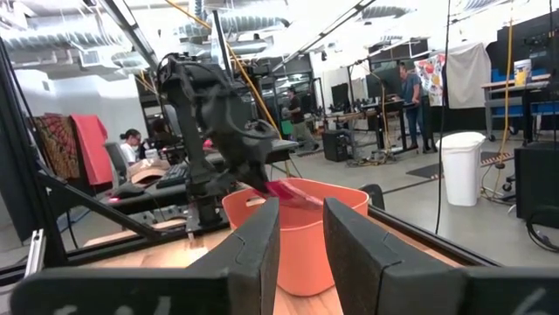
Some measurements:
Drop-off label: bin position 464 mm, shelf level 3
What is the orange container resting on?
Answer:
A wooden tabletop
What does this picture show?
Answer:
A robot gripper's view of a workshop or lab, with a black robot arm over an orange container on a wooden table and people working in the background.
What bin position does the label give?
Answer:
464 mm
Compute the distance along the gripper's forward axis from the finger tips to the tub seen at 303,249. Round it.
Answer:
9 inches
